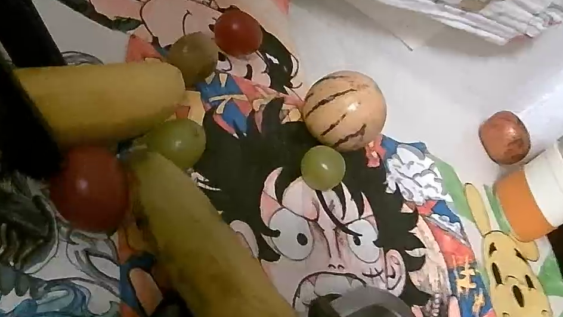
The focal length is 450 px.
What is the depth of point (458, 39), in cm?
41.9
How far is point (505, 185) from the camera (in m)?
0.433
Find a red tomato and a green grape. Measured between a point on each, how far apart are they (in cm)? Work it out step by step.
Red tomato: at (89, 186), depth: about 15.0 cm
Green grape: at (176, 141), depth: about 18.9 cm
Gap in the image plane: about 3.2 cm
Depth gap = 18.9 - 15.0 = 3.9 cm
Straight-line distance = sqrt(gap in the image plane^2 + depth gap^2) = sqrt(3.2^2 + 3.9^2) = 5.0 cm
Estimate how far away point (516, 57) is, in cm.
44.0
